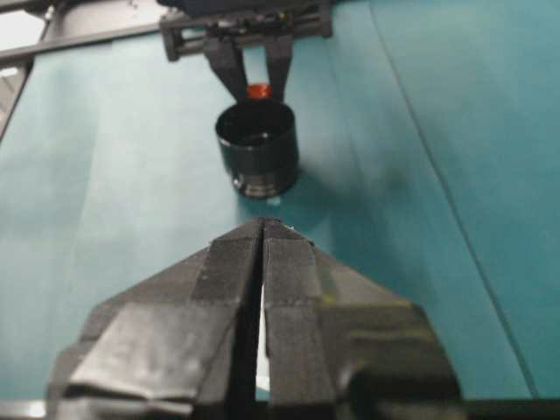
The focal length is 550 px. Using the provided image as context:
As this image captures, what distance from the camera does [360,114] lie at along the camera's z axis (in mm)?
590

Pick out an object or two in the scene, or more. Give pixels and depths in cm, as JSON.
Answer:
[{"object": "holder", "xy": [258, 149], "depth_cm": 45.6}]

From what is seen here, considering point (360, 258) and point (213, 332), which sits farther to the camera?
point (360, 258)

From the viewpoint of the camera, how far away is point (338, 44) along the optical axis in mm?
701

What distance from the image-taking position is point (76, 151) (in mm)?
611

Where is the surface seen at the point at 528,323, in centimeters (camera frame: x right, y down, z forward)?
(17.0, 6.3, 38.9)

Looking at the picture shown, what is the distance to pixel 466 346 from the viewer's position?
382mm

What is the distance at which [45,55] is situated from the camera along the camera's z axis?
2.603 feet

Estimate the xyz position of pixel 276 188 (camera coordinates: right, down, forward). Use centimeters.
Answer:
(-1.3, -4.3, 50.3)

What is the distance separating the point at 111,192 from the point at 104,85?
0.225 m

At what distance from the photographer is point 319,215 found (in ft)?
1.612

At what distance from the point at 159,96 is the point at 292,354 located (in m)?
0.655

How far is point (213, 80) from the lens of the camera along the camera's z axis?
67.8cm

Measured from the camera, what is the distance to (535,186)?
483 mm

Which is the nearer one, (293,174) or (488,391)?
(488,391)

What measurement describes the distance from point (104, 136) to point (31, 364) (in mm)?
297

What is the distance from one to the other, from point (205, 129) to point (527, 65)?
371 mm

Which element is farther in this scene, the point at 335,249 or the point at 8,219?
the point at 8,219
